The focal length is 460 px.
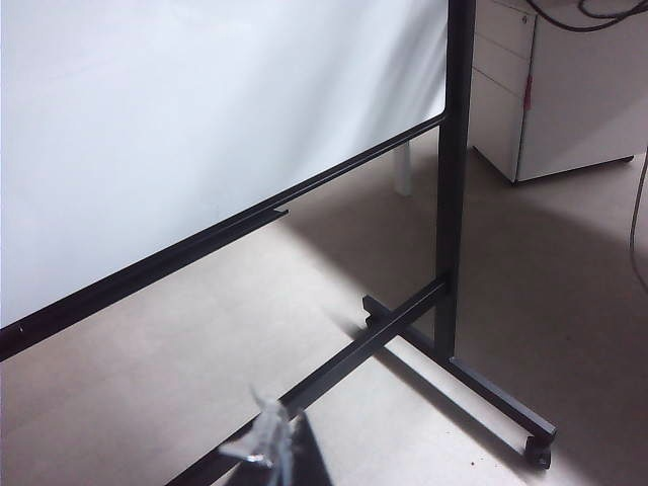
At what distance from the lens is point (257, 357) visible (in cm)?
126.2

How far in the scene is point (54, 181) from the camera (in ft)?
1.282

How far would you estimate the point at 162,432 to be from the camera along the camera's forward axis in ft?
3.670

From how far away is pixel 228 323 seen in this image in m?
1.384

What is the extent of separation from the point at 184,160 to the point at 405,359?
878mm

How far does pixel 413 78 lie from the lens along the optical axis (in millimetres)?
618

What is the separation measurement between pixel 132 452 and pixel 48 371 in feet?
1.463

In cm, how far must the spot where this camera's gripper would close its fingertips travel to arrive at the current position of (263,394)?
113.7

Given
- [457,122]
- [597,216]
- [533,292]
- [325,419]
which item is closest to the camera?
[457,122]

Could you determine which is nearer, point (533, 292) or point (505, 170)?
point (533, 292)

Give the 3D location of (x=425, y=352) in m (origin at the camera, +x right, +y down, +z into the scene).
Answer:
(0.219, 0.256, 1.082)

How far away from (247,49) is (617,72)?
1564mm

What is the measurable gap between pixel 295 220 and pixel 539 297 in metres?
0.907

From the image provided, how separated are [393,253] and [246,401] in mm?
686

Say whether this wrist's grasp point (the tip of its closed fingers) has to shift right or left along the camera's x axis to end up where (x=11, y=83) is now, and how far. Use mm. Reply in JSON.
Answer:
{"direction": "left", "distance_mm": 230}

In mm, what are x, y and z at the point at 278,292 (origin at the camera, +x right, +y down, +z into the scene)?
(-172, 153, 1467)

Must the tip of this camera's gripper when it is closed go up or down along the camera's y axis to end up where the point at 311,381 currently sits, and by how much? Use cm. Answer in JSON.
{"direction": "down", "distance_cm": 19.2}

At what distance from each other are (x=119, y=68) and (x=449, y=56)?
43.4 centimetres

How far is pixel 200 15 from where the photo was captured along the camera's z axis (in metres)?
0.408

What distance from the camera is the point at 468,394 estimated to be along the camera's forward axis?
3.517 ft

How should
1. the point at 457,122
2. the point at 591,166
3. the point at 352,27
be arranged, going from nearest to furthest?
the point at 352,27 → the point at 457,122 → the point at 591,166

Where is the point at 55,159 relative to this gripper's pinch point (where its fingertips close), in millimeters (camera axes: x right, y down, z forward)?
(-221, -108, 289)

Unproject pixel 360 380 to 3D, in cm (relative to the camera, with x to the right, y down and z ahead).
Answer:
(7.1, 33.9, 114.6)

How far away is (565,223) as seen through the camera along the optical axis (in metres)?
1.556

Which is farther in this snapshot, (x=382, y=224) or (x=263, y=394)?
(x=382, y=224)

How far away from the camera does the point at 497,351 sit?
3.831 feet
